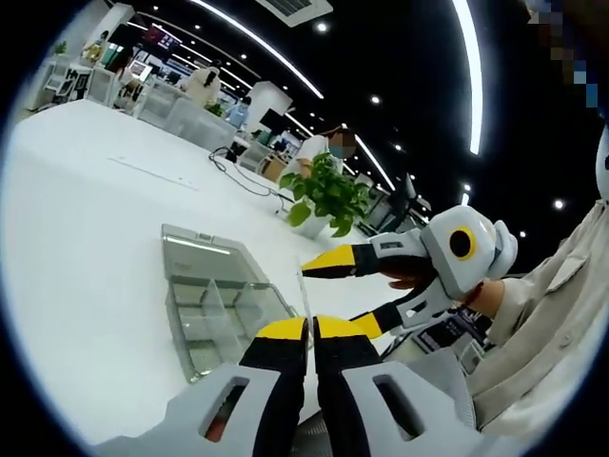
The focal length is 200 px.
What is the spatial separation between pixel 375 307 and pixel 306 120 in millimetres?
6192

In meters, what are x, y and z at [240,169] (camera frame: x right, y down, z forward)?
(-0.386, -0.323, 1.049)

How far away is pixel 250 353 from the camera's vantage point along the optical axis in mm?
66

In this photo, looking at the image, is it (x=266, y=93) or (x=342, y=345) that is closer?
(x=342, y=345)

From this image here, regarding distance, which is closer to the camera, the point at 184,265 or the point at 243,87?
the point at 184,265

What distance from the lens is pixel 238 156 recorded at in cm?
277.6

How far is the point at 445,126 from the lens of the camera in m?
2.549

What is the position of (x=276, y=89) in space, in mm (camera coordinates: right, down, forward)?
(-913, -3845, 4611)

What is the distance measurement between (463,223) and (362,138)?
5.706 meters

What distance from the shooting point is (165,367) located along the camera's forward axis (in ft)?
0.392

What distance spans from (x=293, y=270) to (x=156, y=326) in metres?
0.354

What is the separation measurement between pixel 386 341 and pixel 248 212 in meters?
0.551

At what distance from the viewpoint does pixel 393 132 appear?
3.985 m

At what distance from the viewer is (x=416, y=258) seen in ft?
0.570

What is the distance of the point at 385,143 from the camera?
4598mm

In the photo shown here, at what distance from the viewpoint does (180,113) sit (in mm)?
772

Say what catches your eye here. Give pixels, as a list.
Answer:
- open plastic box (182,319)
